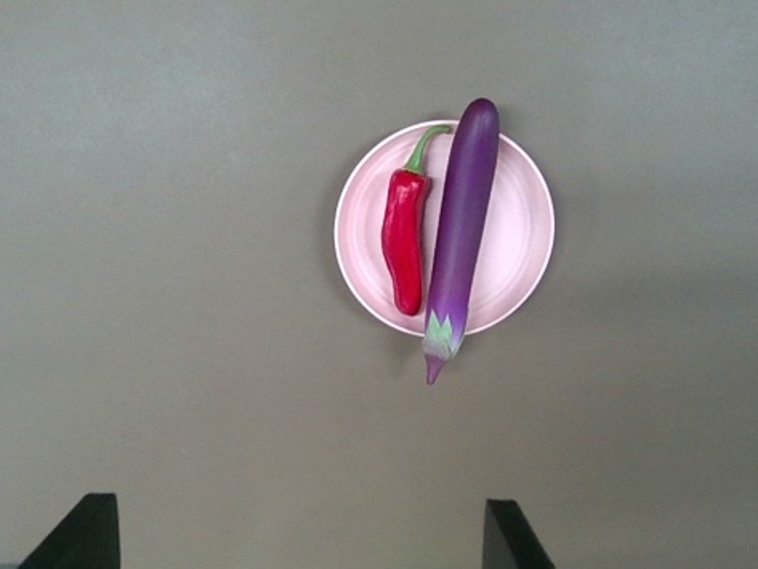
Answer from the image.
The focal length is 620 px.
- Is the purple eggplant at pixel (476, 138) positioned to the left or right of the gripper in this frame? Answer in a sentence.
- To reach the purple eggplant at pixel (476, 138), the hand has to go right.
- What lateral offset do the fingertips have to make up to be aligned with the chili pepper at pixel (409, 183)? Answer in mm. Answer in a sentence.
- The TCP must translate sideways to align with the chili pepper at pixel (409, 183), by 68 mm to the right.
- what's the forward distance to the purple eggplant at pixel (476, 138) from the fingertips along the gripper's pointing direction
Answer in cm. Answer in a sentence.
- The fingertips would come level with the purple eggplant at pixel (476, 138) after a forward move of 36.0 cm.
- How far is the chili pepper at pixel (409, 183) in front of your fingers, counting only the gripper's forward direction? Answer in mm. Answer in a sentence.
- Along where the gripper points, the separation between its tips and the chili pepper at pixel (409, 183) is 388 mm.
